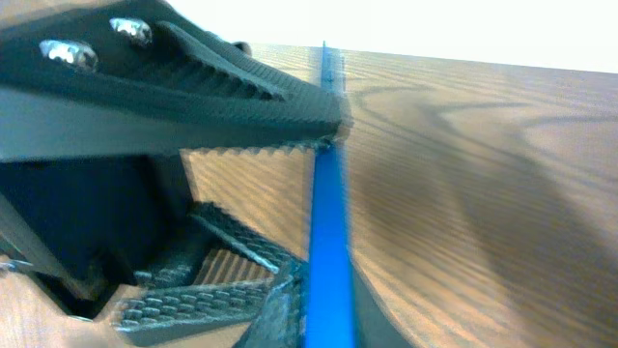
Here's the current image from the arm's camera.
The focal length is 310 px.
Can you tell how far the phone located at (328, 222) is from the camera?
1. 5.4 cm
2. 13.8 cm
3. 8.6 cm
3. 8.6 cm
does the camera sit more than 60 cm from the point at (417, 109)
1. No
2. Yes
1. No
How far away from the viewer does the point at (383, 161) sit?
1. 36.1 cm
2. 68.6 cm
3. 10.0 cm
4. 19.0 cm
1. 36.1 cm
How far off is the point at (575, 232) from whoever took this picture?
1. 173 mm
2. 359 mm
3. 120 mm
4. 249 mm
4. 249 mm
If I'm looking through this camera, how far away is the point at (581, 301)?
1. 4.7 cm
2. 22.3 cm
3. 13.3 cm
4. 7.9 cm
2. 22.3 cm
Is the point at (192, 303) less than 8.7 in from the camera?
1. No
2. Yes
2. Yes
